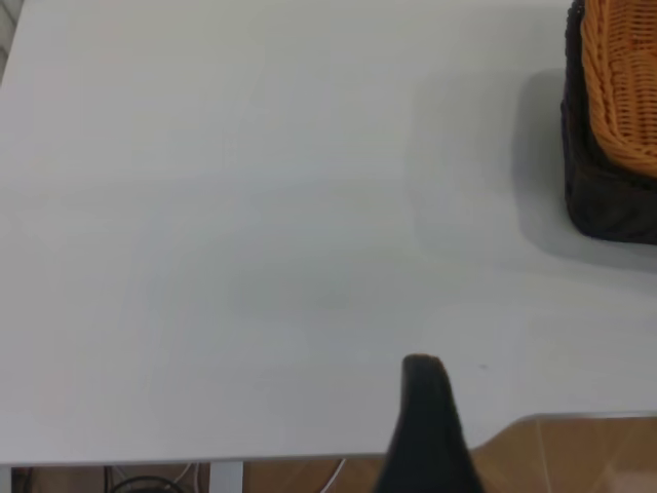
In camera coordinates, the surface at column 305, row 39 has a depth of six hundred twenty-one millimetres.
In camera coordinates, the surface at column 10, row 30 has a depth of six hundred twenty-five millimetres.
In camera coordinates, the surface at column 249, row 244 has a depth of five hundred twenty-five millimetres.
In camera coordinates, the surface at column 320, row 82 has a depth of five hundred ninety-eight millimetres.
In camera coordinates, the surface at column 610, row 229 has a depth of five hundred six millimetres.
